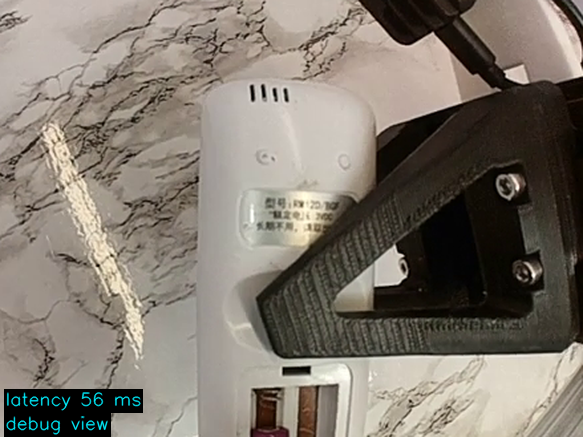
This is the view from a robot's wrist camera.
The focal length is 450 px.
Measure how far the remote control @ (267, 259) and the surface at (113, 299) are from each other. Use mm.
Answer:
Straight line: 124 mm.
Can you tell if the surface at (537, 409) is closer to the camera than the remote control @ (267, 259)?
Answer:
no
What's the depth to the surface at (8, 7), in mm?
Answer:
196 mm or so.
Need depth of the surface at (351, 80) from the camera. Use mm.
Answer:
271 mm, roughly.
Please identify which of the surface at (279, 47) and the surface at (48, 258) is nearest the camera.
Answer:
It looks like the surface at (48, 258) is nearer.
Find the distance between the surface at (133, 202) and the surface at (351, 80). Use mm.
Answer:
Roughly 153 mm.
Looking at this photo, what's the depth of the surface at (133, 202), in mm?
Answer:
I'd say 204 mm.
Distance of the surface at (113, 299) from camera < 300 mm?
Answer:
yes
